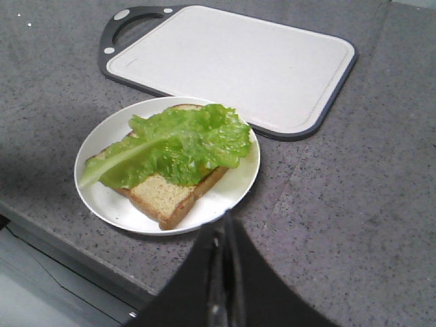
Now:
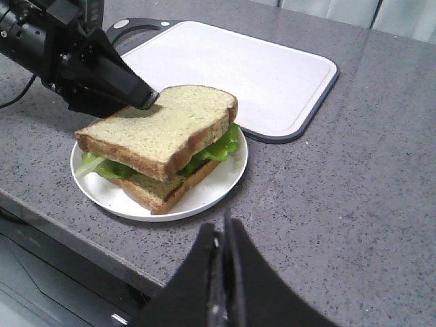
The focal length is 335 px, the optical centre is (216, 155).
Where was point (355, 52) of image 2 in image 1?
[374, 30]
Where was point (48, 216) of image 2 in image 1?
[54, 232]
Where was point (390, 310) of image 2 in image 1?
[418, 326]
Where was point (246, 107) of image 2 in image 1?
[257, 101]
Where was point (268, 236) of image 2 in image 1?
[284, 247]
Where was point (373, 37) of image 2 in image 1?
[394, 10]
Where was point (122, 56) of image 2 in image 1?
[125, 50]
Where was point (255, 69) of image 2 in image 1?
[266, 57]
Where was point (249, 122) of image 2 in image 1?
[261, 118]
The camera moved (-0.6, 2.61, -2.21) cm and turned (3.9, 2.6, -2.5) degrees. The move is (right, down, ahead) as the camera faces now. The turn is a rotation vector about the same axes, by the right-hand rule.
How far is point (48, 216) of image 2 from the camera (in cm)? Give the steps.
Same point in image 1: (54, 232)
Lens distortion: small
Without the rotation = (54, 232) rotated by (-3.9, -2.6, 2.5) degrees = (28, 251)
Disparity in y = 251 − 216 = 35 px
Pixels from centre = 251 − 155 = 96 px
Depth = (focal length × move down − pixels from centre × move ahead) ÷ disparity = (335 × 2.61 − 96 × (-2.21)) ÷ 35 = (874.35 − (-212.16)) ÷ 35 = 1086.51 ÷ 35 = 31.0 cm
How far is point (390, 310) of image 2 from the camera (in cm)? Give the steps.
Same point in image 1: (418, 326)
Lens distortion: small
Without the rotation = (418, 326) rotated by (-3.9, -2.6, 2.5) degrees = (397, 359)
Disparity in y = 359 − 310 = 49 px
Pixels from centre = 359 − 155 = 204 px
Depth = (focal length × move down − pixels from centre × move ahead) ÷ disparity = (335 × 2.61 − 204 × (-2.21)) ÷ 49 = (874.35 − (-450.84)) ÷ 49 = 1325.19 ÷ 49 = 27.0 cm
